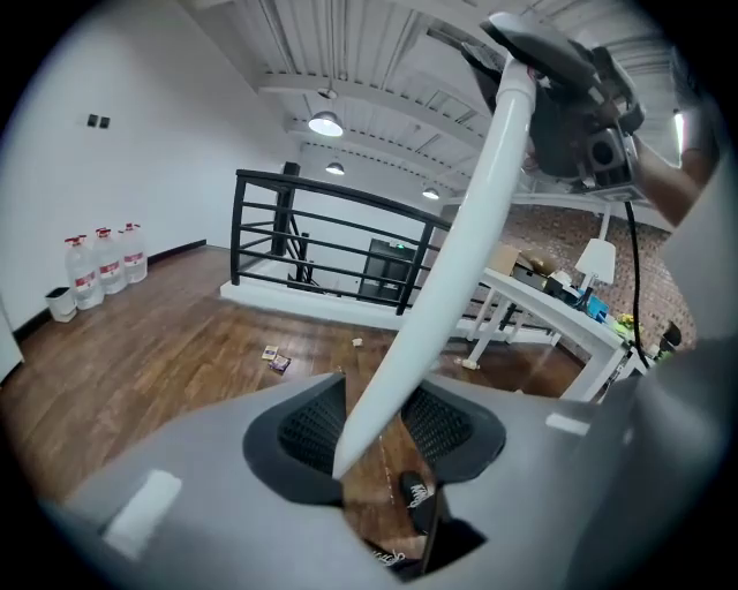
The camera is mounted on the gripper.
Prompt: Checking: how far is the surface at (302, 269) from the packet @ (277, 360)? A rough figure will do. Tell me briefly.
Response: Roughly 11 ft.

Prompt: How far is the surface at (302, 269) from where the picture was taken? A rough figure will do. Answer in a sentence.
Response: I'd estimate 13 ft.

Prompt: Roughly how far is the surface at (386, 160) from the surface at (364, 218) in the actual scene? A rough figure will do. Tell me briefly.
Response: About 7 ft, straight-line.

